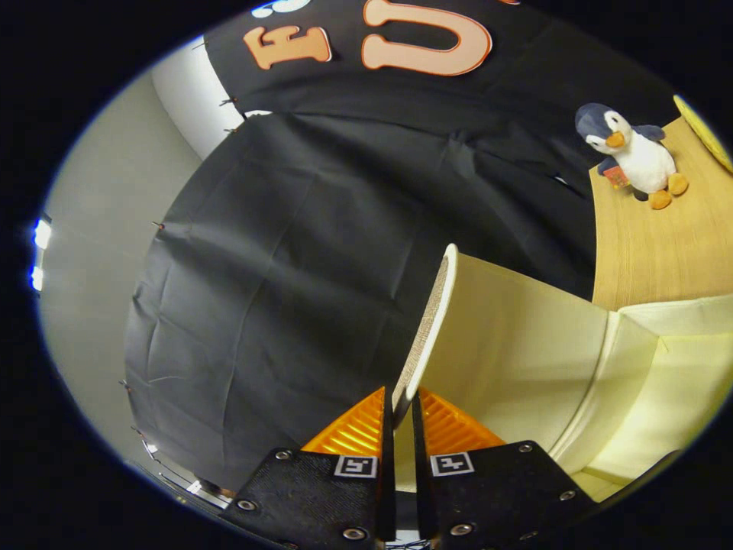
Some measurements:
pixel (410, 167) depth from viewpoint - 0.772 m
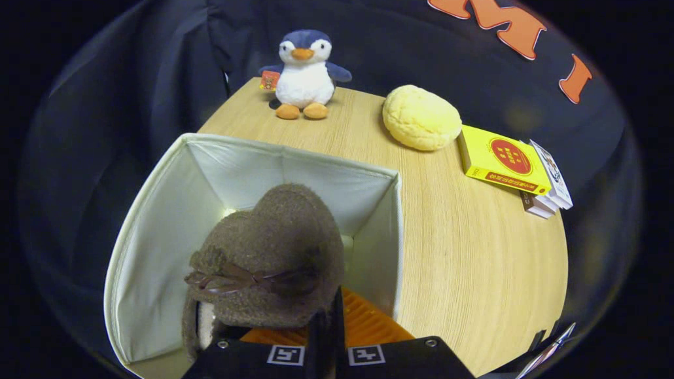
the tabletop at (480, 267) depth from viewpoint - 0.314 m
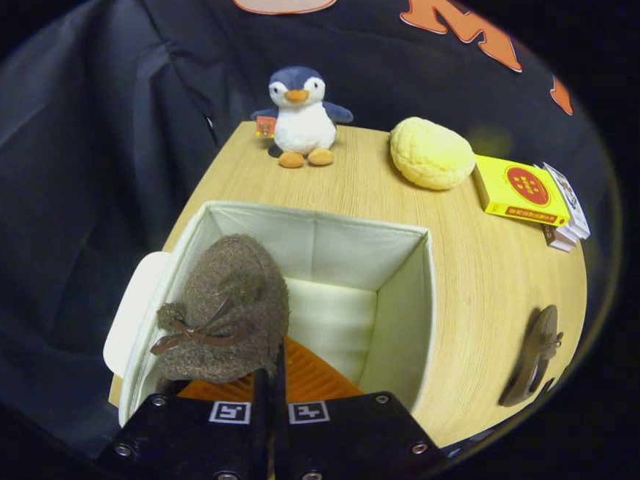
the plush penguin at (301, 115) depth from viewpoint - 0.387 m
